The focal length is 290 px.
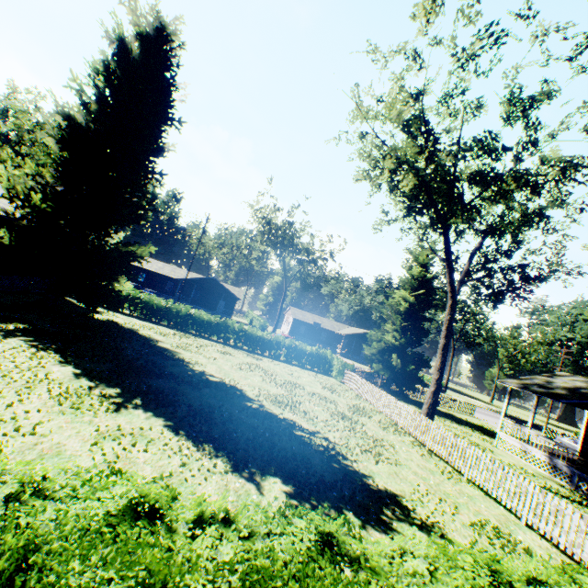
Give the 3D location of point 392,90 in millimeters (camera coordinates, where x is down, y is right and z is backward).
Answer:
(-13281, 6446, -19188)

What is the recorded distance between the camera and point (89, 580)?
235 centimetres

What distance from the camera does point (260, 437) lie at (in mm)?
9758

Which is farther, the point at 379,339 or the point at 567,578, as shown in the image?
the point at 379,339

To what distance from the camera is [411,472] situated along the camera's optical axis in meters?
11.0

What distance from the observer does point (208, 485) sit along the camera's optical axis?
6496 millimetres

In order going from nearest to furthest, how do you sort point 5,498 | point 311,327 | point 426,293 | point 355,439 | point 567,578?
1. point 5,498
2. point 567,578
3. point 355,439
4. point 426,293
5. point 311,327

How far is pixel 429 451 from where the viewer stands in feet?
47.3

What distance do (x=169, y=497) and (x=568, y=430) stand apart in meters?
89.1

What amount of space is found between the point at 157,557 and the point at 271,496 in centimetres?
508

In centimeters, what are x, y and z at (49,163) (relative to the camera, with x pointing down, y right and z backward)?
(-740, -1383, -1661)

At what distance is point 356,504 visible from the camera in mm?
7664

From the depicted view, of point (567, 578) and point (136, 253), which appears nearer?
point (567, 578)

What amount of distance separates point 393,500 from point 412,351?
2447 cm

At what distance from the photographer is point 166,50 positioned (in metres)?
18.2

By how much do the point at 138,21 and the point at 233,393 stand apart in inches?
882

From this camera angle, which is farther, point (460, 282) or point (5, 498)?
point (460, 282)

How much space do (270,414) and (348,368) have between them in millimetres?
15464

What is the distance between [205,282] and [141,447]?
45.9 m

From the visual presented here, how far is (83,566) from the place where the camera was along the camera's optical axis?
2.42 m

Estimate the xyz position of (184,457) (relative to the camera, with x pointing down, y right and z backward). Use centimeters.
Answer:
(403, -270, -723)

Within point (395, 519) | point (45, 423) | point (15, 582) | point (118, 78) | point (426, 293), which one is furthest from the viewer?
point (426, 293)

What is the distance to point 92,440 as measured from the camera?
22.1ft
